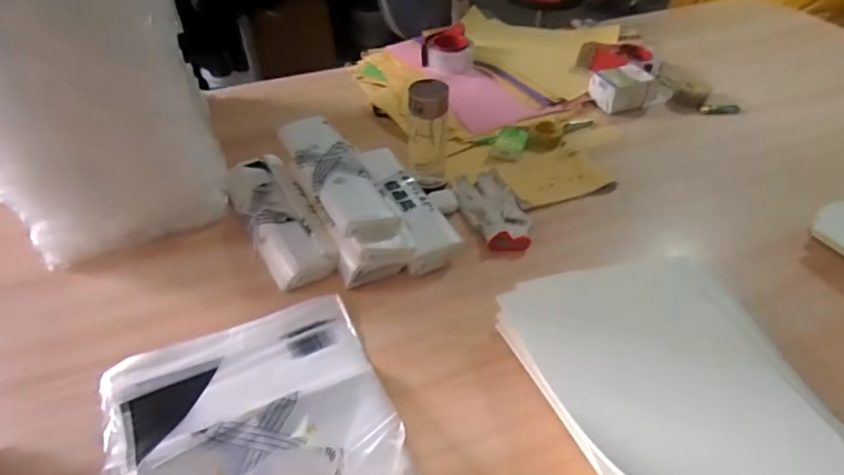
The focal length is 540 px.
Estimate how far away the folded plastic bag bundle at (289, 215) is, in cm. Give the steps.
Opposite edges: (243, 161), (315, 281)
True span ≈ 22.8 cm
Span in the image = sqrt((315 - 243)^2 + (281 - 161)^2) = 140 px
Distance from the camera = focal length * true span / span in the image = 540 * 22.8 / 140 = 87.9 cm
